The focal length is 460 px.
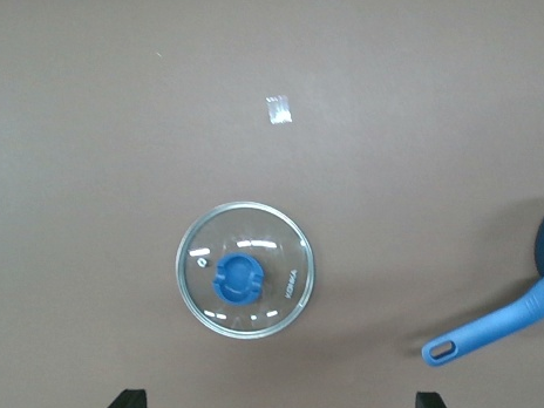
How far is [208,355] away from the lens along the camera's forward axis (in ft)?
1.91

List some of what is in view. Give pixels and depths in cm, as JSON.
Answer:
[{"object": "lid", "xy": [245, 284], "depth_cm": 52.8}]

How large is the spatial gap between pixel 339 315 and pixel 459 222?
0.19 metres

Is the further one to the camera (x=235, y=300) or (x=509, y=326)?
(x=235, y=300)

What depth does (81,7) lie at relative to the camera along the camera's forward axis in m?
0.58

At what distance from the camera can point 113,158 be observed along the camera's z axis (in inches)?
23.03

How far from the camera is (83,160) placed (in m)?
0.59

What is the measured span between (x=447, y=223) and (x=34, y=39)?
0.55m

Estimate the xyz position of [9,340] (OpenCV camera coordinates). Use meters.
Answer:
(-0.339, 0.178, 0.609)

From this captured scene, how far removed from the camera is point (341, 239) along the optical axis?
558 mm

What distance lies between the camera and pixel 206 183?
0.57 m

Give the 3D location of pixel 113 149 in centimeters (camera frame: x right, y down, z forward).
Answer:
(-19.5, -6.7, 58.5)

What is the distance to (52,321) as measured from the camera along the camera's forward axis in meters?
0.60

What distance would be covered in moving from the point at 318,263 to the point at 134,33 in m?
0.36

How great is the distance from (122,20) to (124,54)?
40 mm

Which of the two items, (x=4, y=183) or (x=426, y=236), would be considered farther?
(x=4, y=183)

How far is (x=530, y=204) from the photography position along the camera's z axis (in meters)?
0.53

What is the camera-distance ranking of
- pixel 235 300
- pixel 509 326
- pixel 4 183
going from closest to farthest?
pixel 509 326 → pixel 235 300 → pixel 4 183
